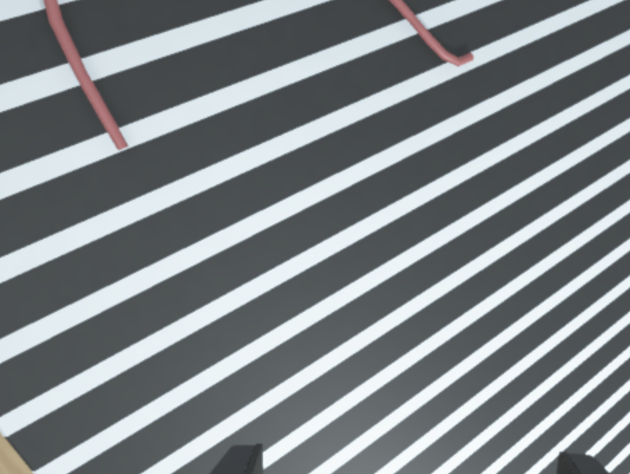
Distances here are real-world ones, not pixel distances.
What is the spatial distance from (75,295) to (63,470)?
90 millimetres

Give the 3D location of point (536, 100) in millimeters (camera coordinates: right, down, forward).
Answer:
(161, -99, 328)

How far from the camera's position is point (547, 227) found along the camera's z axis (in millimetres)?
350

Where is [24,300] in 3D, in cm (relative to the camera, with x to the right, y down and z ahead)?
(-13.4, 2.9, 23.3)

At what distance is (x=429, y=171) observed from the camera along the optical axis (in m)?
0.30

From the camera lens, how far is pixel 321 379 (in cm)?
29.6

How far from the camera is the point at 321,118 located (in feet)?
0.89

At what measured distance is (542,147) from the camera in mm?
336

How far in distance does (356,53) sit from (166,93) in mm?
109

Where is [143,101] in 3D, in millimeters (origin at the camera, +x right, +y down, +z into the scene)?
(-83, -66, 239)

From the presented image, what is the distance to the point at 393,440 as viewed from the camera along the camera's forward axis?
0.32m

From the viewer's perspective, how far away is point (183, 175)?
0.820 ft

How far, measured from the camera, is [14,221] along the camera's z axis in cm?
22.7

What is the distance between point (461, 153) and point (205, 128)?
16.7cm

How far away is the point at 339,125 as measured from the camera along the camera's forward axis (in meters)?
0.28
